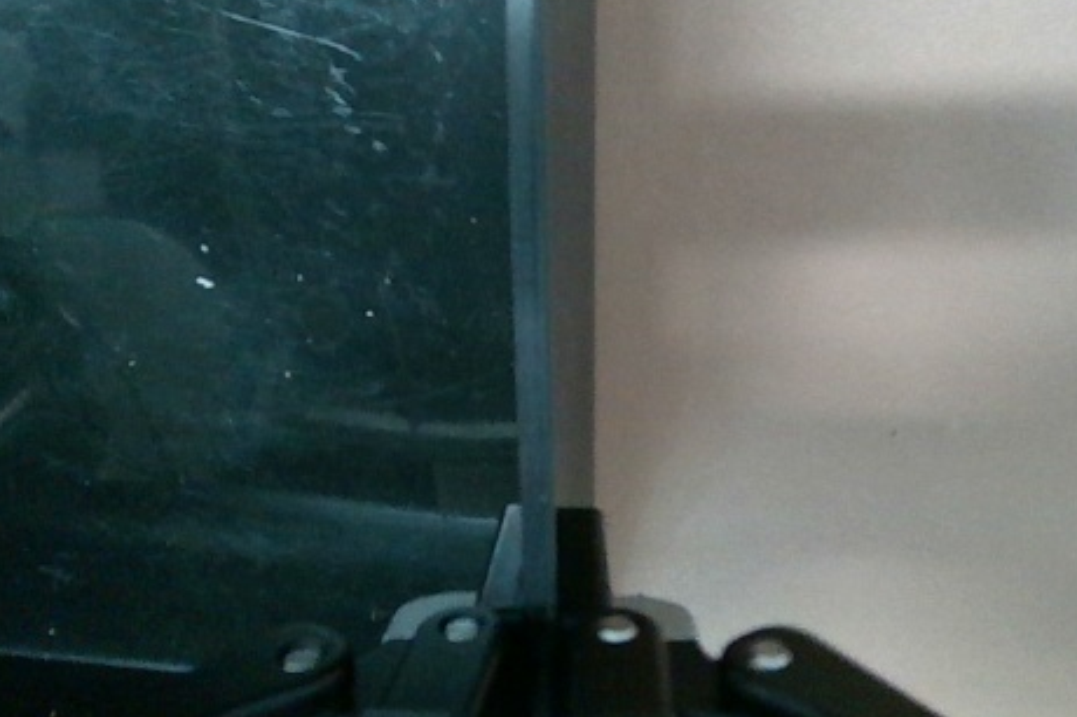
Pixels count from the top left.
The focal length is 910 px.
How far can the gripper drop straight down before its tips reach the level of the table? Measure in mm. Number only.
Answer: 57
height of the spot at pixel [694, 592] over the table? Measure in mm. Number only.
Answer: 0
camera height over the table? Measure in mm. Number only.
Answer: 195
